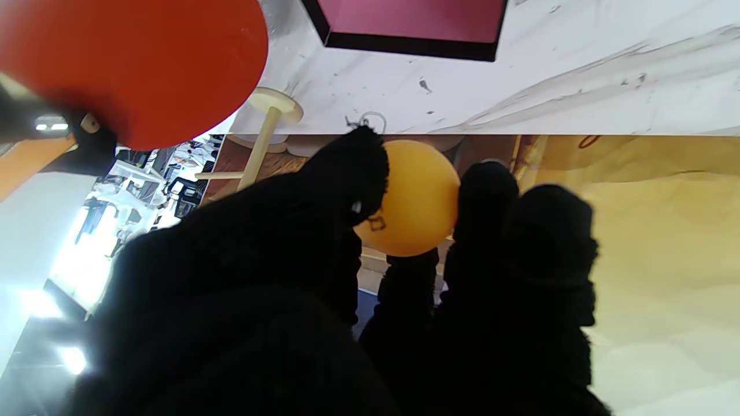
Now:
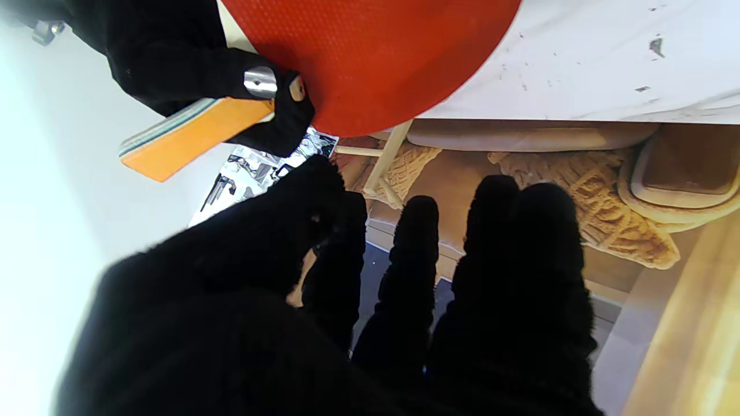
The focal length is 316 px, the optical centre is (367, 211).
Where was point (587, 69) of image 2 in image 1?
[389, 98]
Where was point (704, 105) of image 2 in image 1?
[470, 122]
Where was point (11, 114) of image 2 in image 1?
out of view
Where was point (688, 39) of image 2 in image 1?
[439, 80]
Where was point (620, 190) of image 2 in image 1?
hidden
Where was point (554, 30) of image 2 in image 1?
[354, 72]
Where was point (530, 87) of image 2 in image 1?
[358, 110]
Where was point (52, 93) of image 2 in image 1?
out of view
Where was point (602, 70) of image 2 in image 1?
[399, 100]
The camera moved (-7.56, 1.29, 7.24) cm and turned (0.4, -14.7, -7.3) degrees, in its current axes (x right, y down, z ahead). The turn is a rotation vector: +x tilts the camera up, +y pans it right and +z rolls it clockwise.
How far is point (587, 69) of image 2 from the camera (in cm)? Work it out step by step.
In image 1: (389, 98)
Lens distortion: small
Corrected for the turn = (389, 98) rotated by (-0.4, 14.7, 7.3) degrees = (489, 103)
Parallax in x = 489 − 587 = -98 px
Pixels from centre = 489 − 367 = 122 px
Depth = (focal length × move right − pixels from centre × move ahead) / parallax = (316 × (-7.56) − 122 × 7.24) / (-98) = (-2388.96 − 883.28) / (-98) = -3272.24 / (-98) = 33.4 cm
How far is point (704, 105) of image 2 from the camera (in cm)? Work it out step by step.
In image 1: (470, 122)
Lens distortion: too large to triangulate
Depth by eye ≈ 30.9 cm
